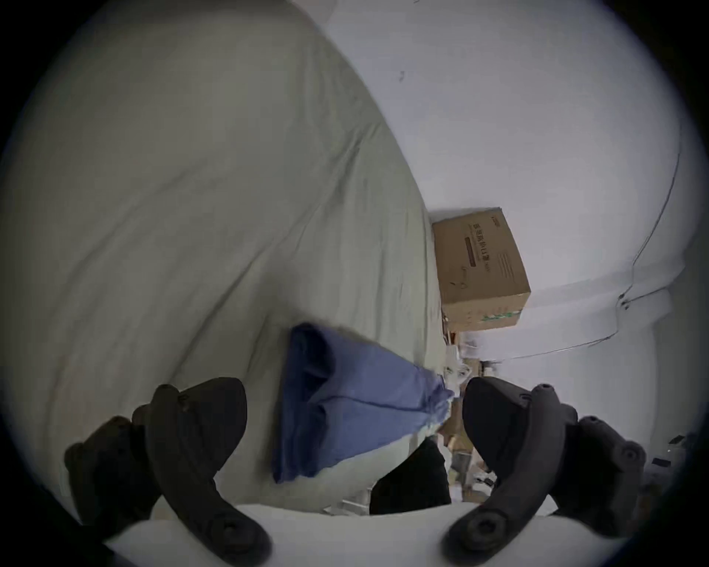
Estimate depth: the surface at (384,209). In millimeters, please. About 427 mm.
Report the point-to-point distance between the surface at (469,174) and the surface at (487,237). In millimeters, please. About 383 mm.
What's the distance to the surface at (510,394) from the camera position (millimeters)? About 57 mm.
From this vantage point, how far off is the surface at (487,237) (millimeters)? About 1060 mm.
Is it more than 400 mm from the camera to the surface at (313,104)? True or false? False.
Need the camera-distance difference: the surface at (469,174) minus the surface at (466,146). In millimeters, please. About 138 mm.
How far is the surface at (313,104) located from the surface at (384,209) (millimeters)? About 253 mm.
